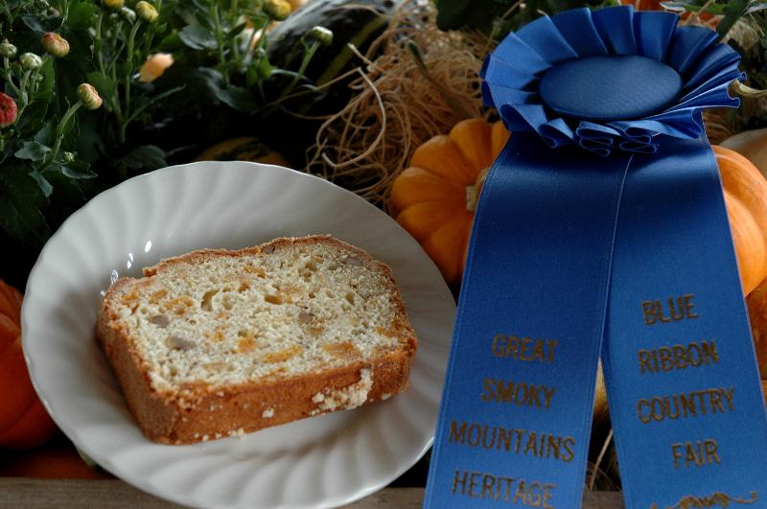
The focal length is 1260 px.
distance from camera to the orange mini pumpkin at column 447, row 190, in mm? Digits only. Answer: 488
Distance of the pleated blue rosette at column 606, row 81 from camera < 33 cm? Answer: no
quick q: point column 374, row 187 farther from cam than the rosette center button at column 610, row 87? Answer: yes
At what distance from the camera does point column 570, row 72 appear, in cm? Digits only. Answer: 44.9
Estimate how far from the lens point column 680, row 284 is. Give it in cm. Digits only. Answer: 40.3
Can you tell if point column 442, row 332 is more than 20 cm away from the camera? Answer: yes
